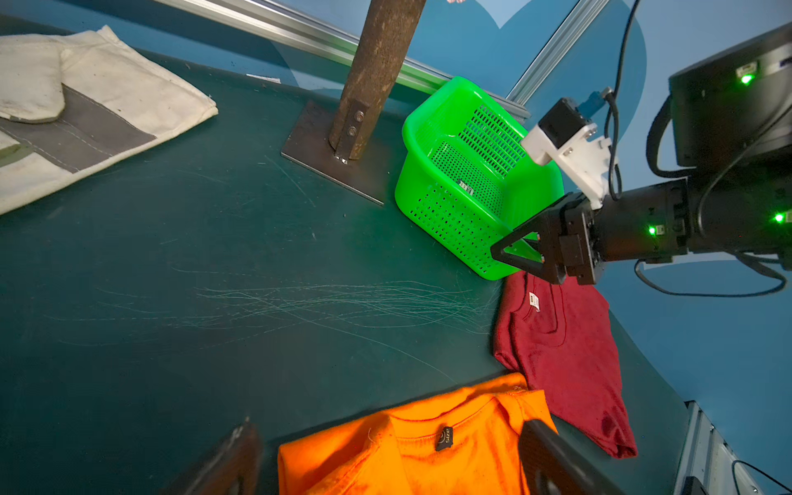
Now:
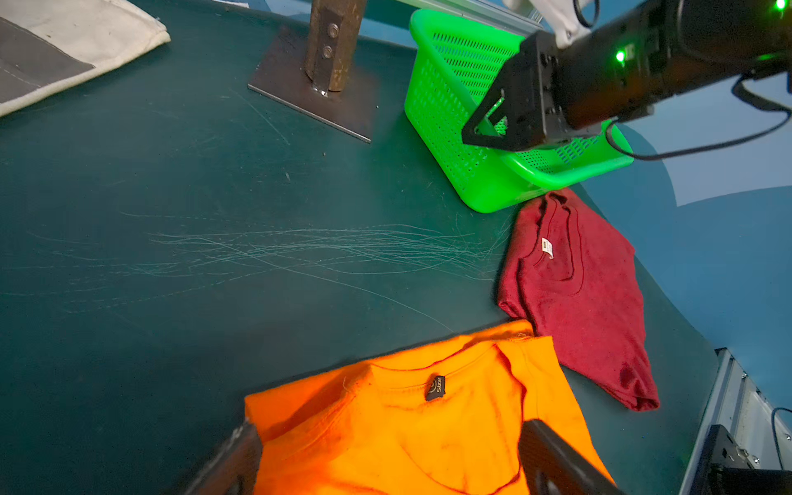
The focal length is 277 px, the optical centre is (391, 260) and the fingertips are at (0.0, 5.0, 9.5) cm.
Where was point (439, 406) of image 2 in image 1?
[447, 456]
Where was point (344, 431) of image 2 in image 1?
[370, 480]
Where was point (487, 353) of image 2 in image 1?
[488, 405]
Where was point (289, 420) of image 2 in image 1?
[319, 468]
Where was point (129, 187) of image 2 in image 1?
[180, 245]
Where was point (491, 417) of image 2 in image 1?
[492, 467]
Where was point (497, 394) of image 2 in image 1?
[498, 445]
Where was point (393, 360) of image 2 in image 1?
[407, 411]
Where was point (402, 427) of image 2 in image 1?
[416, 476]
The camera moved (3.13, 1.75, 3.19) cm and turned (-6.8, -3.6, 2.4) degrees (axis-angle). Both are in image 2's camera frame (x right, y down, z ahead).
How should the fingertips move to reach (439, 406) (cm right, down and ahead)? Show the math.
Same point in image 1: (447, 456)
Lens distortion: small
Corrected for the turn = (447, 456) rotated by (6.8, 3.6, -2.4) degrees = (468, 410)
Disparity in x = 468 − 439 = 29 px
Pixels from centre = 468 − 391 = 77 px
Depth = (focal length × move right − pixels from centre × move ahead) ÷ disparity = (277 × 3.13 − 77 × 3.19) ÷ 29 = (867.01 − 245.63) ÷ 29 = 621.38 ÷ 29 = 21.4 cm
Right of the camera ≈ 3.7 cm
Down from the camera ≈ 10.5 cm
Offset = (right, down, depth) − fingertips = (3.7, 10.5, 21.4) − (0.0, 5.0, 9.5) = (3.7, 5.5, 11.9) cm
If I closed now, would that point be between the fingertips? no
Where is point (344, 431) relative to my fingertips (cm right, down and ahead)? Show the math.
Same point in image 1: (370, 480)
Lens distortion: small
Corrected for the turn = (370, 480) rotated by (6.8, 3.6, -2.4) degrees = (396, 431)
Disparity in x = 396 − 344 = 52 px
Pixels from centre = 396 − 391 = 5 px
Depth = (focal length × move right − pixels from centre × move ahead) ÷ disparity = (277 × 3.13 − 5 × 3.19) ÷ 52 = (867.01 − 15.95) ÷ 52 = 851.06 ÷ 52 = 16.4 cm
Right of the camera ≈ -2.8 cm
Down from the camera ≈ 9.4 cm
Offset = (right, down, depth) − fingertips = (-2.8, 9.4, 16.4) − (0.0, 5.0, 9.5) = (-2.8, 4.4, 6.9) cm
If I closed now, would that point be between the fingertips? no
